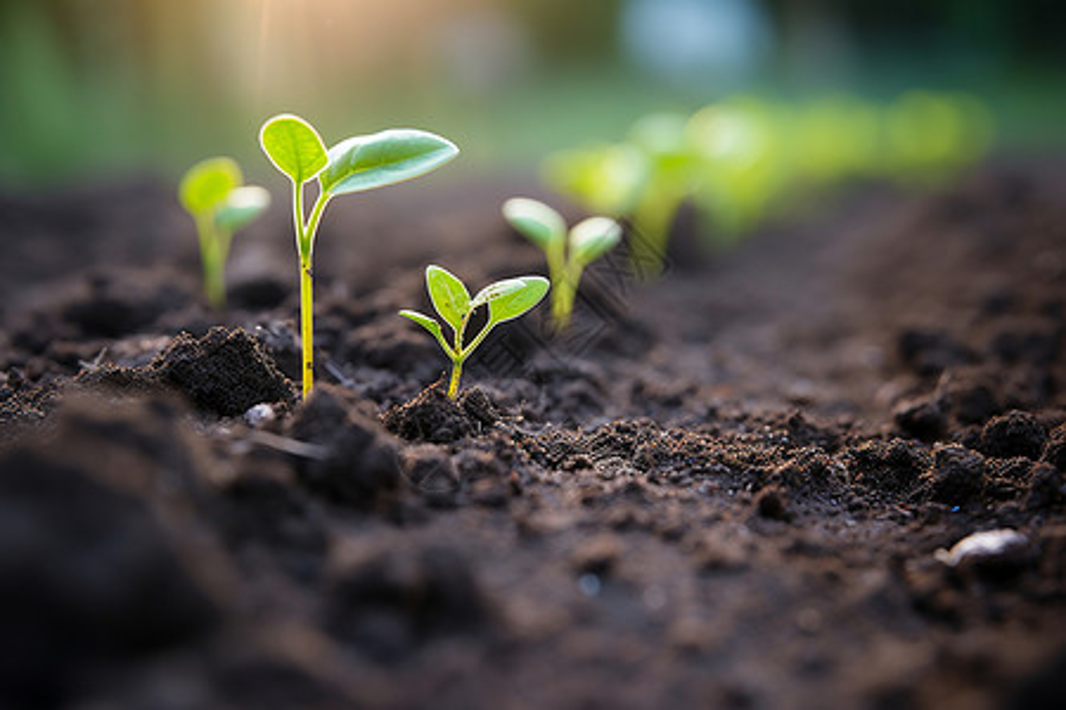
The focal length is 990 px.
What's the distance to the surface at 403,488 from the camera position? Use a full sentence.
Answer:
In this image, the depth of the surface at 403,488 is roughly 0.171 m.
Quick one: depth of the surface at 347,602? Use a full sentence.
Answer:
The surface at 347,602 sits 0.145 m from the camera.
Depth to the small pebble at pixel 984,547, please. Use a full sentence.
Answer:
From the lens, the small pebble at pixel 984,547 is about 0.168 m away.
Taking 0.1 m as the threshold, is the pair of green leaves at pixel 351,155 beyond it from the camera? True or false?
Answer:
true
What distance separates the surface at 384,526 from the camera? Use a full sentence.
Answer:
The distance between the lens and the surface at 384,526 is 0.163 m.
